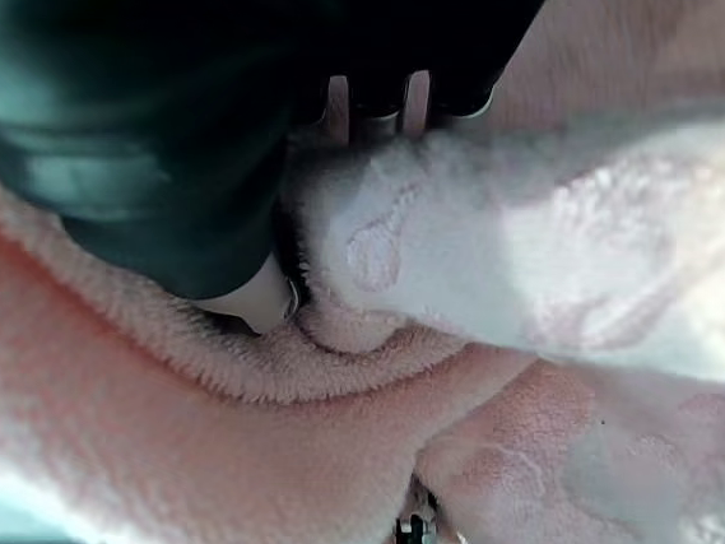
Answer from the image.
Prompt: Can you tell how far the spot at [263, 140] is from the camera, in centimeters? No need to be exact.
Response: 7 centimeters.

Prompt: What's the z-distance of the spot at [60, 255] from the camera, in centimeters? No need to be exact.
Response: 8 centimeters.

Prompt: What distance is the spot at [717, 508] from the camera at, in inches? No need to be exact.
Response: 5 inches.

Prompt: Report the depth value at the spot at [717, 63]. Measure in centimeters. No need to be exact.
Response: 12 centimeters.

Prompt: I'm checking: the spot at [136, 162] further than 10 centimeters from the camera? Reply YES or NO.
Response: NO.

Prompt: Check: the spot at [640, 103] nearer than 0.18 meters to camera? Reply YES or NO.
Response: YES.

